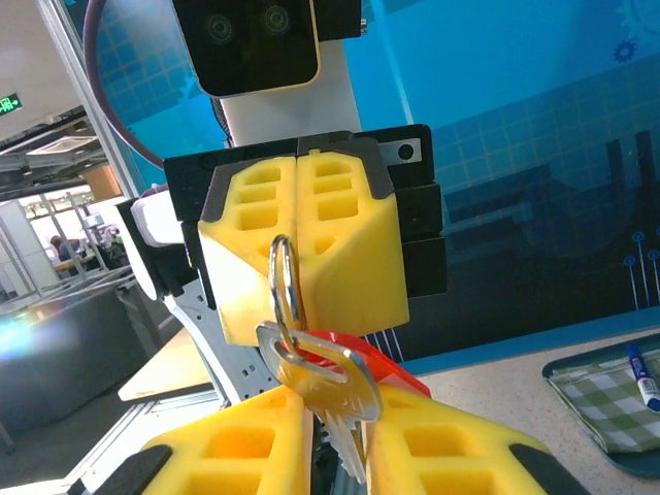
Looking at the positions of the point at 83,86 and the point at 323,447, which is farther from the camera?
the point at 83,86

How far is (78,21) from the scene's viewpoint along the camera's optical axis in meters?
0.695

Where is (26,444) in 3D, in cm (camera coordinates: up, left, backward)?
(-131.7, 207.9, -272.5)

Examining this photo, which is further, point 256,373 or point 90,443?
point 90,443

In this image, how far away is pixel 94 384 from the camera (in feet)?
10.071

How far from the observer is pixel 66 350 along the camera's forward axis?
2968mm

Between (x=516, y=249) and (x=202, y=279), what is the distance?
0.662 meters

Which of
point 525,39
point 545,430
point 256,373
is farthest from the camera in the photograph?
point 525,39

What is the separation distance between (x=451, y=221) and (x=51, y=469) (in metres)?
2.787

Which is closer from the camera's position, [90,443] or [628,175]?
[628,175]

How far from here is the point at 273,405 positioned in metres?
0.078

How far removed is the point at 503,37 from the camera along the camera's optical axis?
0.618 meters

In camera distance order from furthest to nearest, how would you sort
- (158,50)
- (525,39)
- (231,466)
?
1. (158,50)
2. (525,39)
3. (231,466)

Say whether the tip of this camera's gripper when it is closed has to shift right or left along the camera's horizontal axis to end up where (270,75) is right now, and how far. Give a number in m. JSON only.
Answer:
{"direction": "left", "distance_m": 0.022}

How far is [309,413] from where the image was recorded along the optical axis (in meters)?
0.082

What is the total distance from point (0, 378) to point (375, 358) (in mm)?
3728

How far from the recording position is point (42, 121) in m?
3.884

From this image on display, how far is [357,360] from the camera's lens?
6.8 centimetres

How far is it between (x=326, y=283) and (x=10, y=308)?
4930 millimetres

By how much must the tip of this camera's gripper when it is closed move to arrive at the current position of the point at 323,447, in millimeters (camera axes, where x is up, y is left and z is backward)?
(-224, 12, -438)

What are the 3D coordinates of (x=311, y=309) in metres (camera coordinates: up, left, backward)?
(-0.012, 0.004, -0.080)

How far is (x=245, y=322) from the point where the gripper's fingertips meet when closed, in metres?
0.028

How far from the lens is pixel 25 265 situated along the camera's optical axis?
4.200 metres

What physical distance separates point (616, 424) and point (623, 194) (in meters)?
0.376

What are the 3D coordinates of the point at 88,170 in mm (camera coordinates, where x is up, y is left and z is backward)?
(977, 2934, -4826)

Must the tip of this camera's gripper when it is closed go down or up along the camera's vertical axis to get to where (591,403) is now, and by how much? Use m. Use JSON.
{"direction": "down", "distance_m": 0.168}

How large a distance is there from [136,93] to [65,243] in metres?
4.567
